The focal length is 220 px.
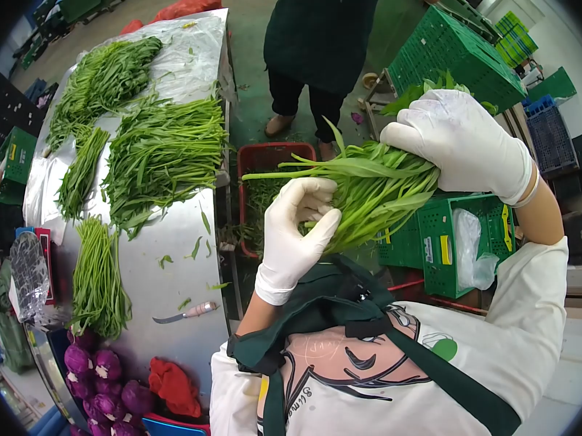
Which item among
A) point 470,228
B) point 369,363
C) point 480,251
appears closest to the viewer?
point 369,363

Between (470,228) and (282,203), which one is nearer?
(282,203)

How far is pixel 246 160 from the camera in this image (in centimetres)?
115.4

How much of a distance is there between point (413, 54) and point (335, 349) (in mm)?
1347

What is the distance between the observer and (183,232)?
1.799 ft

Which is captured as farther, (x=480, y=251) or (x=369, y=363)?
(x=480, y=251)

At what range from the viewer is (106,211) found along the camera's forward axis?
532mm

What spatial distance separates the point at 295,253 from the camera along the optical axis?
0.712 feet

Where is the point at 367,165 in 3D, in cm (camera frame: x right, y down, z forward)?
(6.2, -4.3, 17.1)

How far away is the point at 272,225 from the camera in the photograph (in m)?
0.23

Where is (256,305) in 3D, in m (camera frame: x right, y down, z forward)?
(-0.046, 0.114, 0.274)

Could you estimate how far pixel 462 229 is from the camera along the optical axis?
685 millimetres

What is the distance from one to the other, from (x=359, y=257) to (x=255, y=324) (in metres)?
1.23

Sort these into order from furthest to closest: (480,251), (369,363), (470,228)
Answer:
(480,251)
(470,228)
(369,363)

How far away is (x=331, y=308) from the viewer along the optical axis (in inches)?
10.85

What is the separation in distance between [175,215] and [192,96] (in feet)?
1.30

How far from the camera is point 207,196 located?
0.57 m

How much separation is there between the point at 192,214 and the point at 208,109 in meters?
0.30

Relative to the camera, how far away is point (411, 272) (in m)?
1.29

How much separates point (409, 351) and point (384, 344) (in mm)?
32

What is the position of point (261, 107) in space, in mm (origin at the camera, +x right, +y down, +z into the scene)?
(-218, -800, 1461)

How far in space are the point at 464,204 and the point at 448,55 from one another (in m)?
0.78
